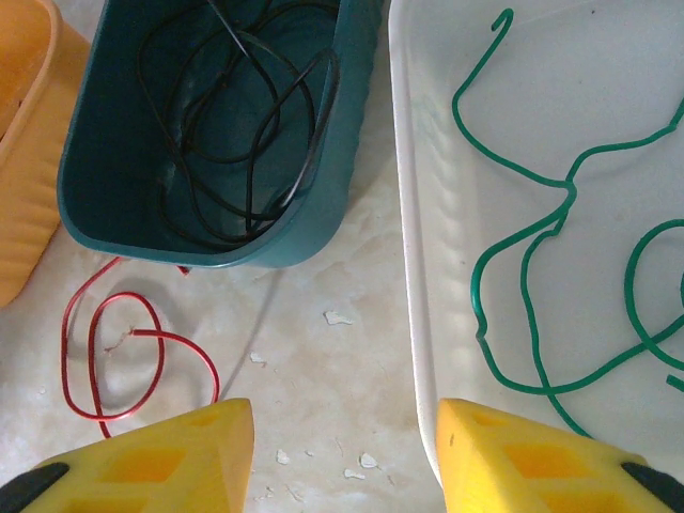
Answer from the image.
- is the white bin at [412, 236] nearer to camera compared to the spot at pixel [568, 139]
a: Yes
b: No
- a
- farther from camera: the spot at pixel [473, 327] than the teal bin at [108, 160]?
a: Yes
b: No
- b
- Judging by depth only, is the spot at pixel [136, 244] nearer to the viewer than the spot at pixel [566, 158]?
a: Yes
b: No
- b
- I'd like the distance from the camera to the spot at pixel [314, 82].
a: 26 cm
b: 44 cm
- a
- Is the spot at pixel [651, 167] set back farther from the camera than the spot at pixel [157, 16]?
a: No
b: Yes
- a
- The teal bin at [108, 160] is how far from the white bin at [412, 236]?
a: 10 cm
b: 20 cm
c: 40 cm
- b
